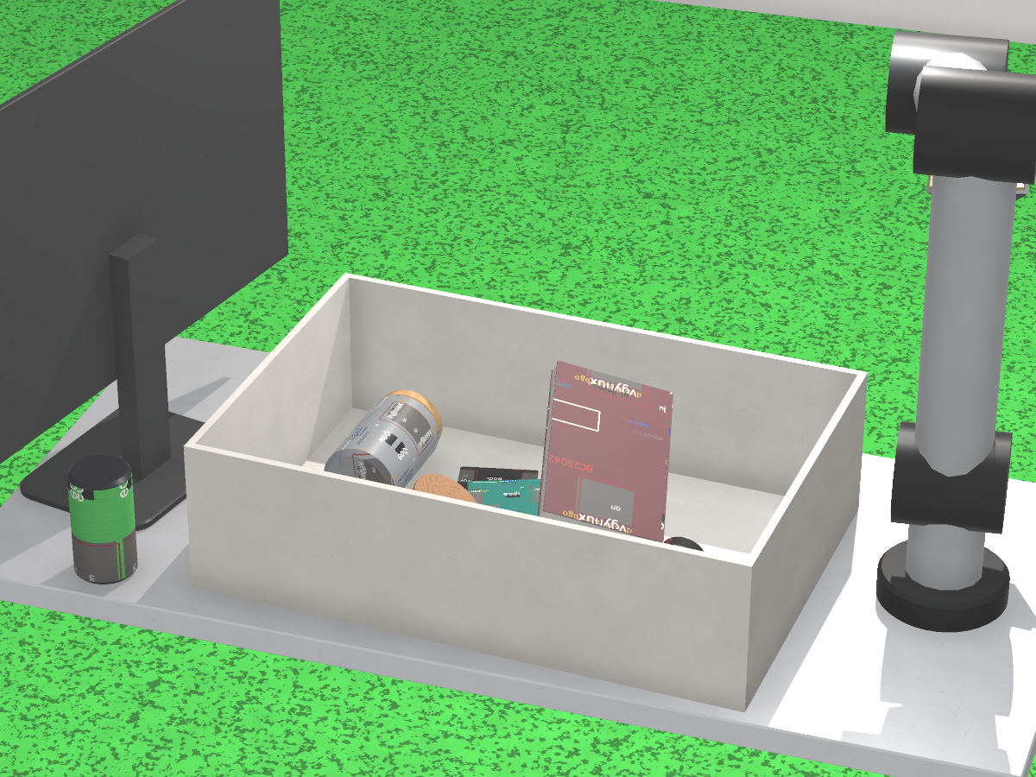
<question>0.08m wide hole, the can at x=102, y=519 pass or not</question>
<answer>Yes</answer>
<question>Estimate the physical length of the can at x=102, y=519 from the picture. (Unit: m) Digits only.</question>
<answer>0.13</answer>
